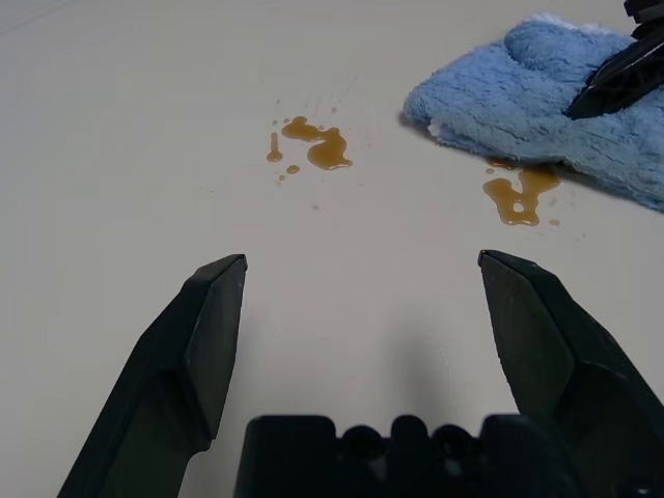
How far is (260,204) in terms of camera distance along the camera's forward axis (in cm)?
22.8

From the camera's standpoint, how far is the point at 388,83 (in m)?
0.313

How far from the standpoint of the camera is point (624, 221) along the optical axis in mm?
222

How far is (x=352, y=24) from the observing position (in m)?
0.382

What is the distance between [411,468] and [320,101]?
0.278 metres

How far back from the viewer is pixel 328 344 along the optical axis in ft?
0.570

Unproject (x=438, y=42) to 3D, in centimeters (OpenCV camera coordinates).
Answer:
(9.2, -18.3, 35.9)

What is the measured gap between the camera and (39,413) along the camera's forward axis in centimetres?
15.3

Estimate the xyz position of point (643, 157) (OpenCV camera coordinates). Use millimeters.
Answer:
(167, -50, 219)

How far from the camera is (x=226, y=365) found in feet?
0.338

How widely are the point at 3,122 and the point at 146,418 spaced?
300mm

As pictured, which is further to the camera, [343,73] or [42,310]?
[343,73]

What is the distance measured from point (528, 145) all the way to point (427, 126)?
0.217ft

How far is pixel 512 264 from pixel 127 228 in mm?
190

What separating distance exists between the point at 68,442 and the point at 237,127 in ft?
0.662

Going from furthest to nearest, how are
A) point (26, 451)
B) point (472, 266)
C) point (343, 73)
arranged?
point (343, 73)
point (472, 266)
point (26, 451)

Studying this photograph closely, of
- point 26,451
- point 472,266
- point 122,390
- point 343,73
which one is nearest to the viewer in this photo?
point 122,390

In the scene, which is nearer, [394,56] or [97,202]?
[97,202]

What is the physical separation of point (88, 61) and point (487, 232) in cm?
33.4

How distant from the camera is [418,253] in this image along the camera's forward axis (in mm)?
206

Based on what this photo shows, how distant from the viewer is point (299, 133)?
271 millimetres

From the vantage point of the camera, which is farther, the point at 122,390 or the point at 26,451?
the point at 26,451

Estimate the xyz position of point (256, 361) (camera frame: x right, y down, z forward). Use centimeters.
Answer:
(-3.2, 4.6, 16.8)
